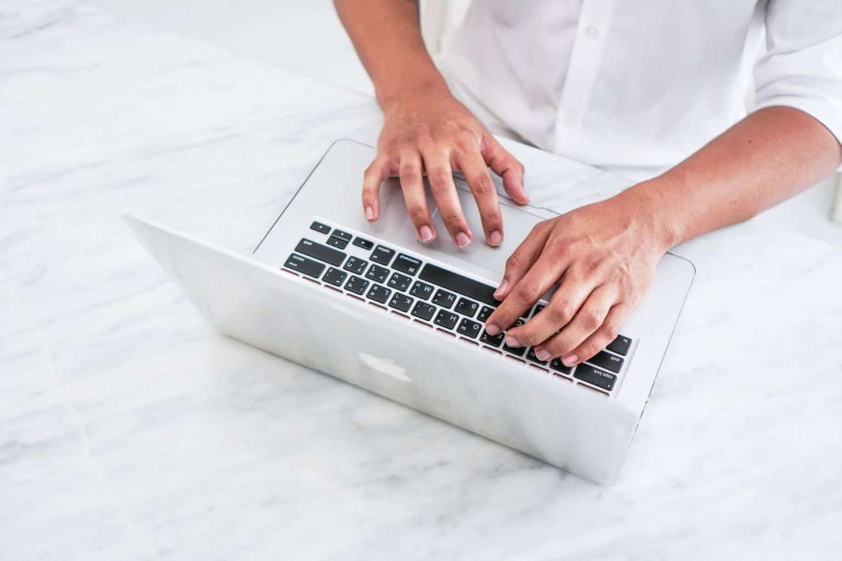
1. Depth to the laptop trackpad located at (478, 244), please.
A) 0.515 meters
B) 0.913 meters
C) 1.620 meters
B) 0.913 meters
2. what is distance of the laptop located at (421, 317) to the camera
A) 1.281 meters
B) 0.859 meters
B) 0.859 meters
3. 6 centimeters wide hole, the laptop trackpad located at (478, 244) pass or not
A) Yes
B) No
B) No
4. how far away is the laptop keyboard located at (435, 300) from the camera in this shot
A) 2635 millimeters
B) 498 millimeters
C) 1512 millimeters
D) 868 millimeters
D) 868 millimeters
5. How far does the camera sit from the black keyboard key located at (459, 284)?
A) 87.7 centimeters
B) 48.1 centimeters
A) 87.7 centimeters
